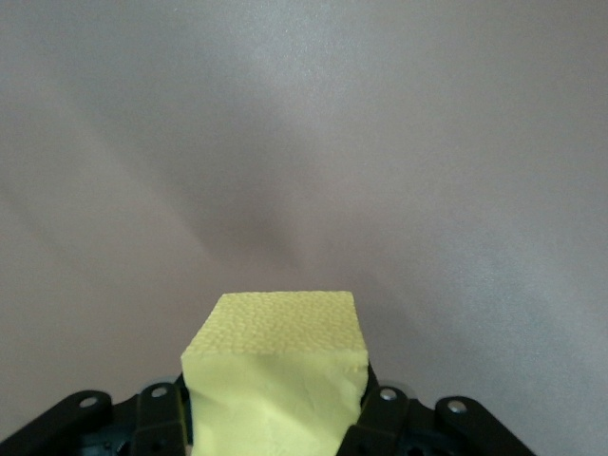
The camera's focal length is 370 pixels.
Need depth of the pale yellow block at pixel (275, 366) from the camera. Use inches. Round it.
about 4 in
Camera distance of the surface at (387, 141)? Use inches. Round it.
about 10 in
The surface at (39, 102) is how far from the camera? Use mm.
about 285 mm
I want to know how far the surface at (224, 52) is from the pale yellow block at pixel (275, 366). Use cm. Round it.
about 23 cm
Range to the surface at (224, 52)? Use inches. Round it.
about 10 in
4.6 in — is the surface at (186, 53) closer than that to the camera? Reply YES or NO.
NO
